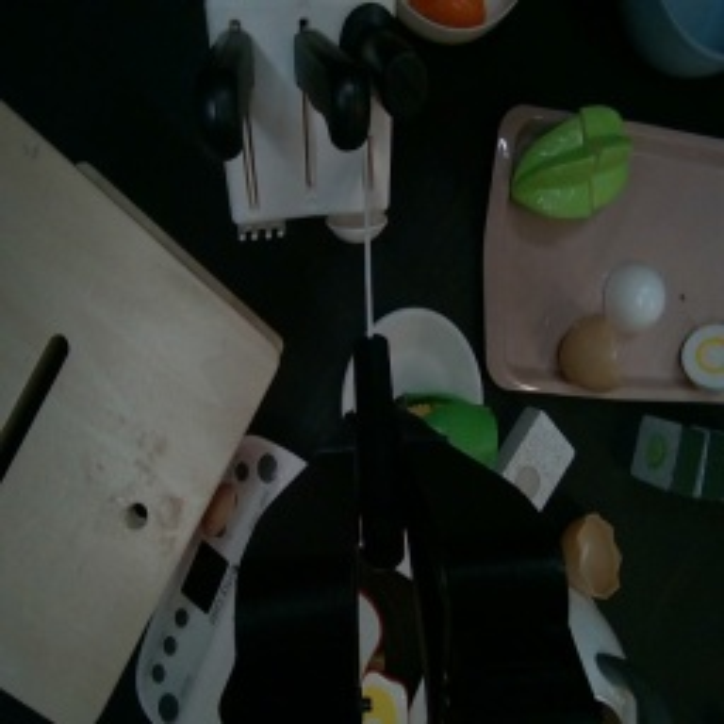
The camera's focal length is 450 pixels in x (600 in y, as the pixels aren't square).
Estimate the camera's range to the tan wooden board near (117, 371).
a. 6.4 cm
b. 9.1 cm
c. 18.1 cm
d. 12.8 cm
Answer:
c
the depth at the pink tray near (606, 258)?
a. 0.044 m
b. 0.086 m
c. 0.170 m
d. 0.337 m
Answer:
d
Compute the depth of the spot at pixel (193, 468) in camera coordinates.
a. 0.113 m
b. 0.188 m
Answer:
b
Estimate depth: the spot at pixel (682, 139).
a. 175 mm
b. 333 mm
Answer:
b
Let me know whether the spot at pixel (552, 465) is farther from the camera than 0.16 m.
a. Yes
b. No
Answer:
a
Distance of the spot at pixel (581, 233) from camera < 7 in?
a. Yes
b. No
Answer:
b
